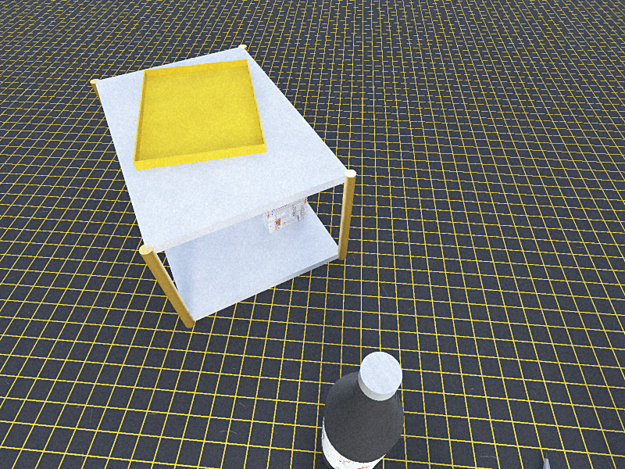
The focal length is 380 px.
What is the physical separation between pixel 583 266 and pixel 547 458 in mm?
356

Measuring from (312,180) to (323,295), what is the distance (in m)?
0.219

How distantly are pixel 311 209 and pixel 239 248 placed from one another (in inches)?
6.45

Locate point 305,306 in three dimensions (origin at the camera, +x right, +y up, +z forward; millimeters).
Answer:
(-11, -122, 634)

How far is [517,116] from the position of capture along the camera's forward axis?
969 millimetres

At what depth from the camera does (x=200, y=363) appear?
574 mm

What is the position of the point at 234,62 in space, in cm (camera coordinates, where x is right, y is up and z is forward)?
(-14.6, 32.4, 70.5)

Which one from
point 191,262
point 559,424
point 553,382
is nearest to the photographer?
point 559,424

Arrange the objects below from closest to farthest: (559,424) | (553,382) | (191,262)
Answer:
(559,424)
(553,382)
(191,262)

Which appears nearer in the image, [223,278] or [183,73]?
[223,278]

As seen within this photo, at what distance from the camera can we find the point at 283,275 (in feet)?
2.150

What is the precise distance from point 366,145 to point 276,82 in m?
0.365

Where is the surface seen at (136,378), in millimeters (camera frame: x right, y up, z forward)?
(-263, -215, 561)

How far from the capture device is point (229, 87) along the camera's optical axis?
66.7cm

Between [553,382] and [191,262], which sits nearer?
[553,382]

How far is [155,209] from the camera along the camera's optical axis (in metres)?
0.492

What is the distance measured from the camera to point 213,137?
581 mm

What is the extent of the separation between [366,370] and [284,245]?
44.3cm

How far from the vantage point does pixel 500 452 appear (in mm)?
500

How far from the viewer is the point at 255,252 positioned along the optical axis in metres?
0.686

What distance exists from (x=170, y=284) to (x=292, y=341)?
0.687 feet

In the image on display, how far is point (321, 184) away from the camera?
52.1 centimetres
